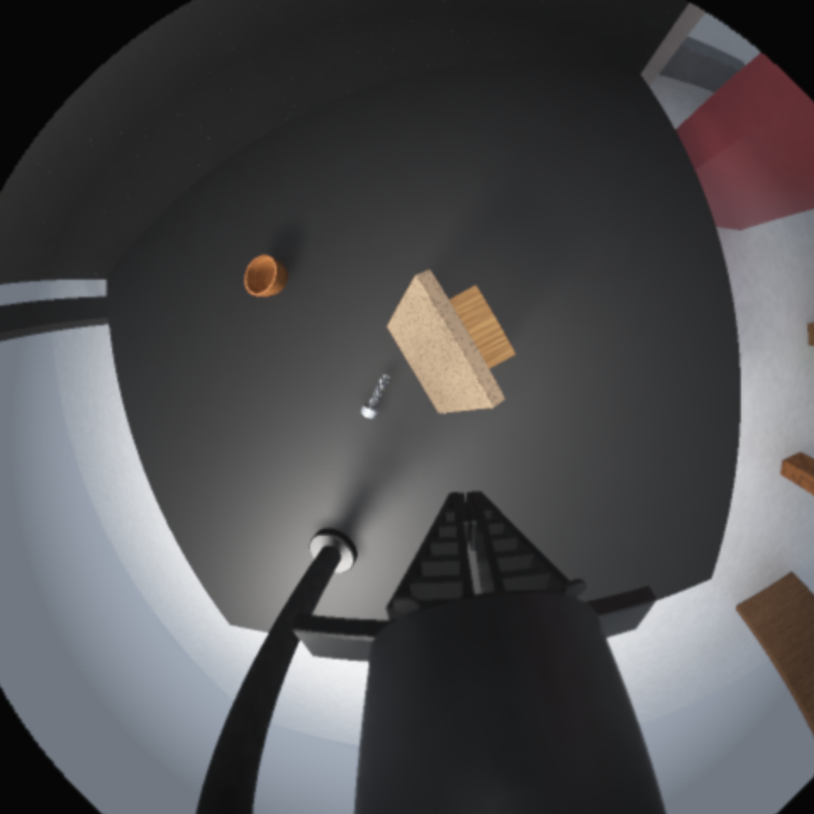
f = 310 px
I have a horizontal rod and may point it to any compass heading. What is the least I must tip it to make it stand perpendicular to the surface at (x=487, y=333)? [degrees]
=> 90
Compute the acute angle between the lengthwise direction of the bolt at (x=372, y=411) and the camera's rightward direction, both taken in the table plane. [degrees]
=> 62
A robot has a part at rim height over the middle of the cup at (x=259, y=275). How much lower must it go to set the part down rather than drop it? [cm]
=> 4.1
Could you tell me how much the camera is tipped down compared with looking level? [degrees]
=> 73
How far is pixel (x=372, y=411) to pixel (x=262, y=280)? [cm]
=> 28.3
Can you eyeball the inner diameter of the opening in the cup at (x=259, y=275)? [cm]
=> 5.5
